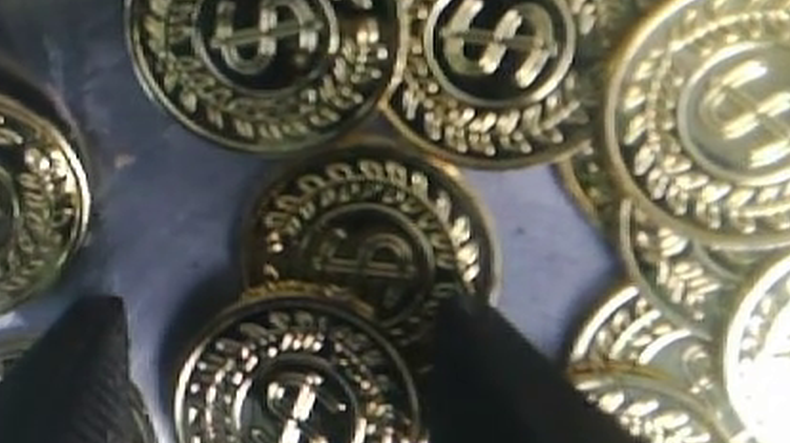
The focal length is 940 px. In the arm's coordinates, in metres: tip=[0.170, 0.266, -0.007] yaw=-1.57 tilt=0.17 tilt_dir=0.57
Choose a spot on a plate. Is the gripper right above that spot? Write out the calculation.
Plate: pixel (126, 63)
Going straight down, the gripper lands at: (287, 366)
Offset right in the picture ≈ -0.021 m
Offset up in the picture ≈ 0.038 m
Picture right, in the arm's axes = (cos(yaw), sin(yaw)) = (cos(-1.57), sin(-1.57)) = (0.001, -1.000)
Picture up, in the arm's axes = (-sin(yaw), cos(yaw)) = (1.000, 0.001)
Move = offset right · picture right + offset up · picture up = -0.021 · (0.001, -1.000) + 0.038 · (1.000, 0.001) = (0.038, 0.021) m
Goal = tip + move = (0.170, 0.266) + (0.038, 0.021) = (0.208, 0.287) m
Length of the move = √(0.038² + 0.021²) = 0.043 m
Lined up (within 0.02 m)? 0.043 ≥ 0.02, so no
